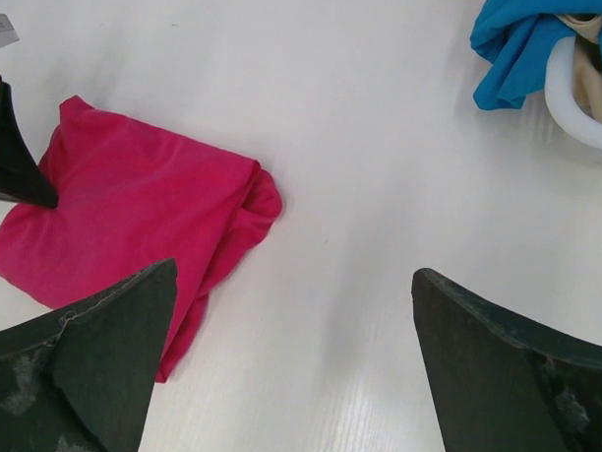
Does the spot at pixel (250,153) lie farther from the camera than the blue shirt? Yes or no? yes
